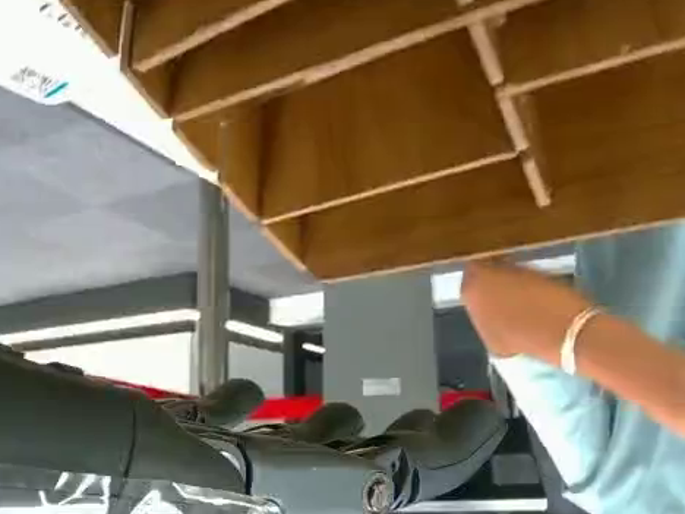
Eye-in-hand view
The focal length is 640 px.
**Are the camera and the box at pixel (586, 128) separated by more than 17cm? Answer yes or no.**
Yes.

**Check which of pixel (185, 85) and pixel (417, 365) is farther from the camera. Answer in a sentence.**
Comparing pixel (417, 365) and pixel (185, 85), the more distant object is pixel (417, 365).

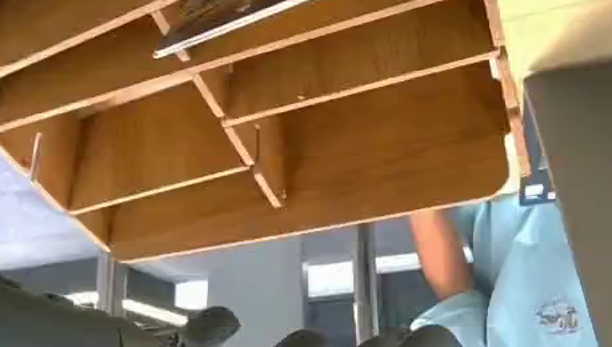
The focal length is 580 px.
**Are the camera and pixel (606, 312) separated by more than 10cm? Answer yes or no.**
Yes.

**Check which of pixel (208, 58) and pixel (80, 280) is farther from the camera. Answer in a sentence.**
Comparing pixel (80, 280) and pixel (208, 58), the more distant object is pixel (80, 280).

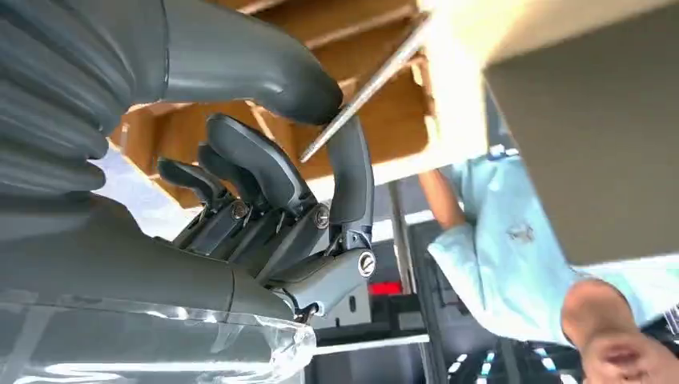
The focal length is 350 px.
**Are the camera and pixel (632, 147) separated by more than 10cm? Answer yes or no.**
Yes.

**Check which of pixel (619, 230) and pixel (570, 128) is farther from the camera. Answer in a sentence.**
Comparing pixel (570, 128) and pixel (619, 230), the more distant object is pixel (570, 128).

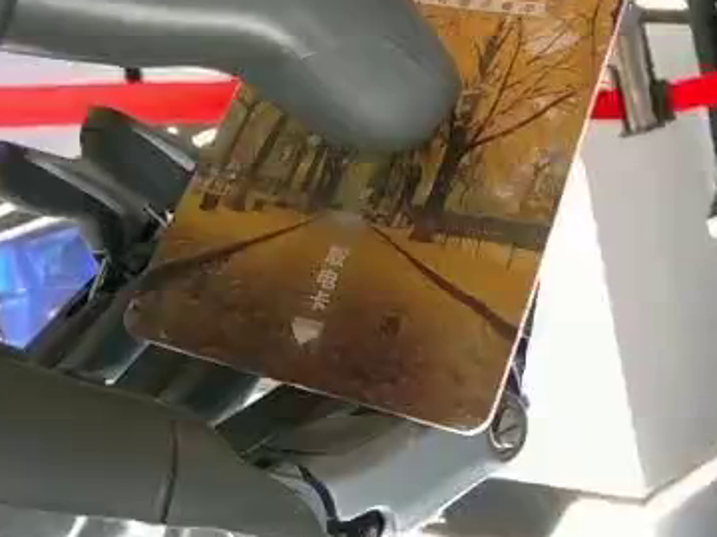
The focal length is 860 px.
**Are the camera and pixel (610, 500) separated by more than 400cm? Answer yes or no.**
No.

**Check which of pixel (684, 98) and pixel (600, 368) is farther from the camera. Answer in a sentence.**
Comparing pixel (600, 368) and pixel (684, 98), the more distant object is pixel (600, 368).

